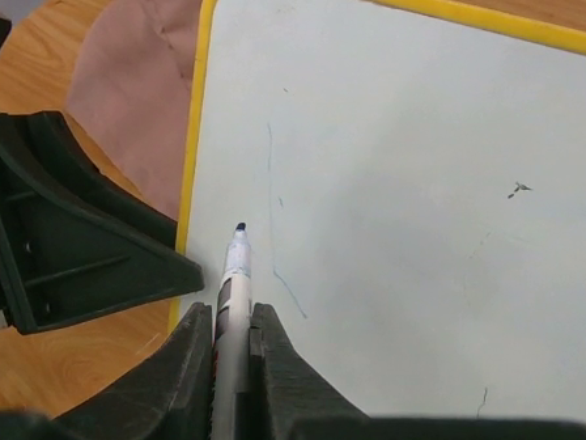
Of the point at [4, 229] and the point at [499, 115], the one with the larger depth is the point at [4, 229].
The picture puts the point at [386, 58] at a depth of 197 millimeters.
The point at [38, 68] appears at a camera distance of 569 millimeters.
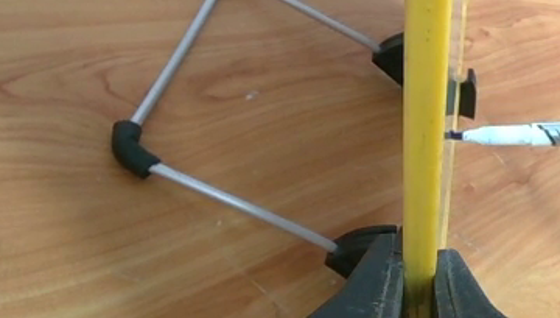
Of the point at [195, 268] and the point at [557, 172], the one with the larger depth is the point at [557, 172].
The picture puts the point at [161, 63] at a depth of 325 millimeters.
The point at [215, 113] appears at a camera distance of 324 millimeters.
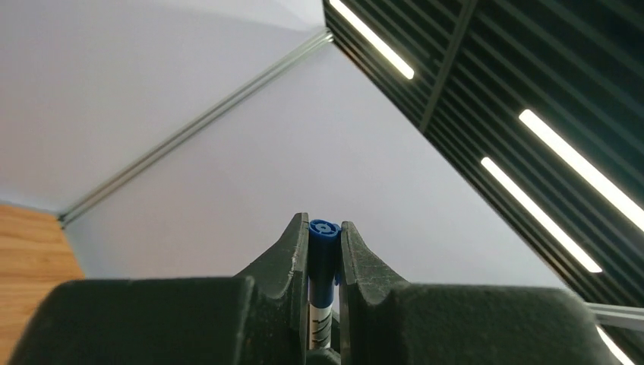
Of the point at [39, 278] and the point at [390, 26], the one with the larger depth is the point at [390, 26].
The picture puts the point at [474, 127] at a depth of 2357 millimeters.
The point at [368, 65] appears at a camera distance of 3022 millimeters.
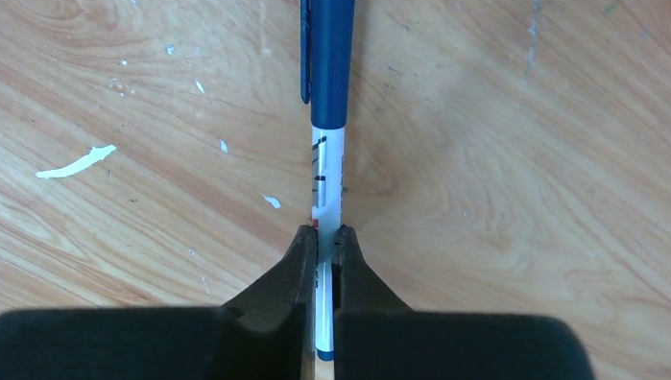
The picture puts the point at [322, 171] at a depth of 130 millimeters.
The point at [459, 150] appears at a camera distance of 138 millimeters.
